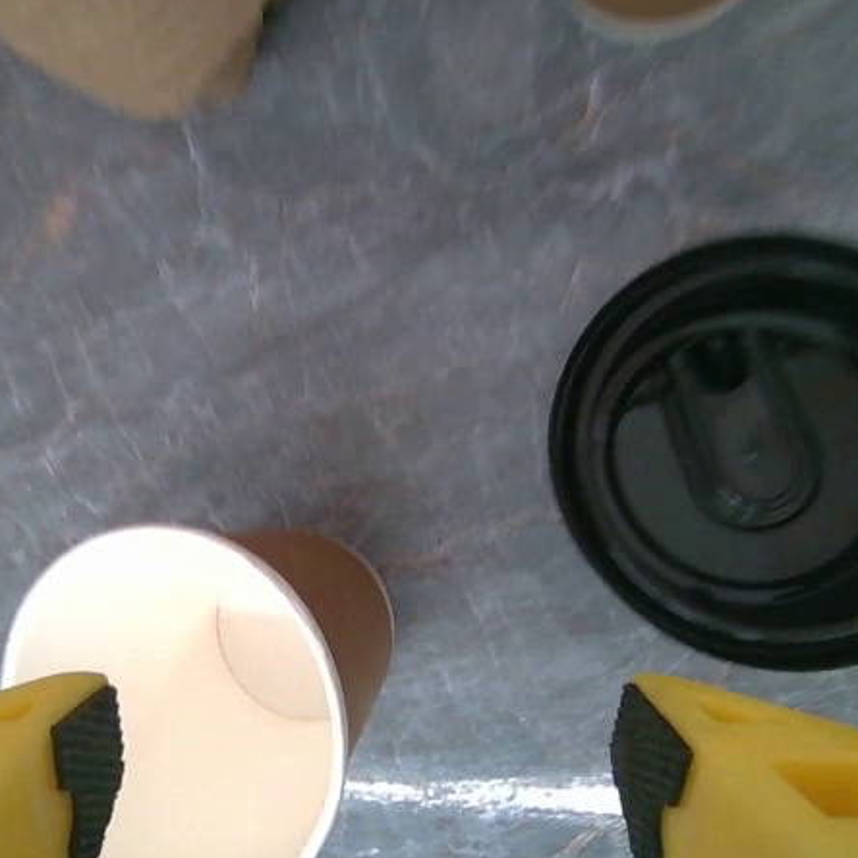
Query: Which direction and how far sideways to align the fingertips with the round black lid in centimeters? Round it.
Result: Right 9cm
Query: What's the approach distance from the fingertips to the round black lid in centimeters? Round it.
Result: 9cm
